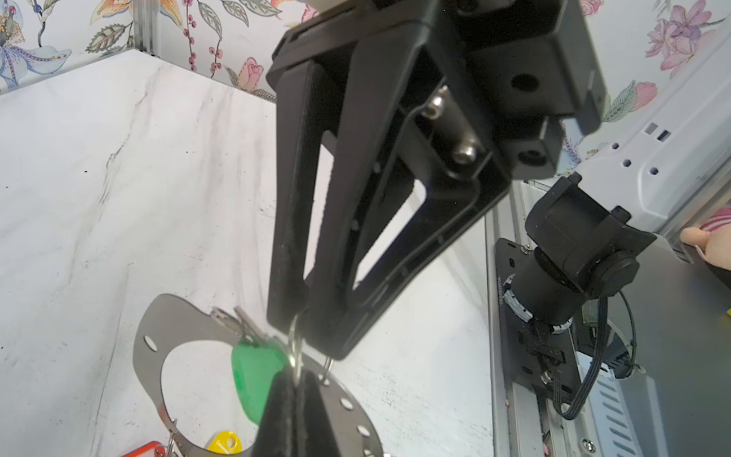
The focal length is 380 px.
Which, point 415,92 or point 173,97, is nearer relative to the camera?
point 415,92

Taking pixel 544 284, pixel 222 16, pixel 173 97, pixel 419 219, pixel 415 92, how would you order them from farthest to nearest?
1. pixel 222 16
2. pixel 173 97
3. pixel 544 284
4. pixel 419 219
5. pixel 415 92

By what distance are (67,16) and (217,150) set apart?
0.372 metres

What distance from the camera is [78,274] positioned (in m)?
0.317

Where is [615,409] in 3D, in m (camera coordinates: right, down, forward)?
(0.224, 0.153, 0.426)

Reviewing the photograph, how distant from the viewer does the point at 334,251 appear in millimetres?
101

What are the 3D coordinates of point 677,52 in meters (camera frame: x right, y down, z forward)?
(0.422, -0.233, 0.590)

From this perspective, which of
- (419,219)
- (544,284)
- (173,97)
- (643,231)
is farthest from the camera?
(173,97)

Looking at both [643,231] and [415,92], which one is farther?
[643,231]

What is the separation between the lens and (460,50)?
0.363 ft

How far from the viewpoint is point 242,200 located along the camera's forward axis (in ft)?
1.501

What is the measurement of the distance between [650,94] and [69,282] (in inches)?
30.84

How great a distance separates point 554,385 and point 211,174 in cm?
42.8

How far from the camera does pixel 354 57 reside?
10.6 centimetres

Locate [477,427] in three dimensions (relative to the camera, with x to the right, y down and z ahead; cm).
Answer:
(8.8, 15.2, 36.3)

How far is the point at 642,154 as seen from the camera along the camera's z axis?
35.6 centimetres

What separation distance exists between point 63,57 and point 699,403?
961 mm

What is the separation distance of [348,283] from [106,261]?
0.338m

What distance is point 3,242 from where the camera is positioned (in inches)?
12.21

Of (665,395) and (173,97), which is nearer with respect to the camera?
(665,395)

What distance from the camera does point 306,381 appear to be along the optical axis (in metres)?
0.092

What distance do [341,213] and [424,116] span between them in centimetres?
3.7

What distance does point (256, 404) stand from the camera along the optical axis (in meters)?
0.112
